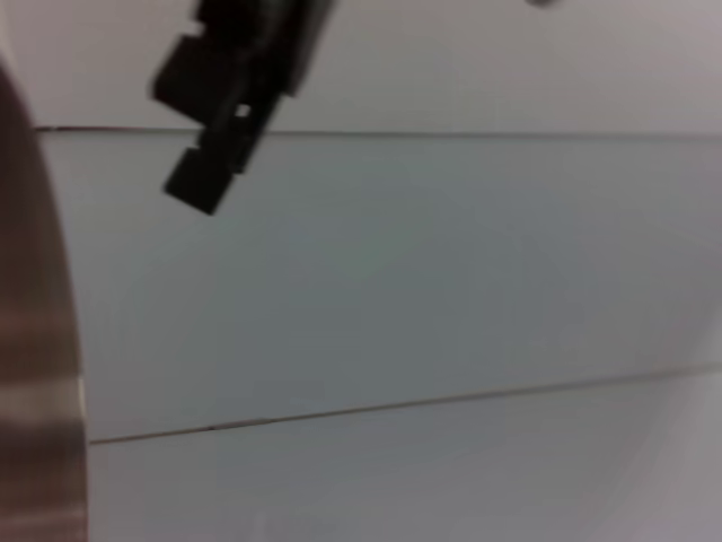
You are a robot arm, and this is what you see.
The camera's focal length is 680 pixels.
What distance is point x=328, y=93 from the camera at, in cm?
Somewhere near 49.6 centimetres.
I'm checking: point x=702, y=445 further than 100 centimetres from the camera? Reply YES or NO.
NO
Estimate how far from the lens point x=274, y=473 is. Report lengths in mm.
I'd estimate 516 millimetres.
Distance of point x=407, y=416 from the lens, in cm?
Roughly 57.0 centimetres.
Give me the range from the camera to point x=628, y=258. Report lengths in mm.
I'd estimate 598 millimetres.
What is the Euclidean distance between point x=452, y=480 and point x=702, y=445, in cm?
~27.8 centimetres
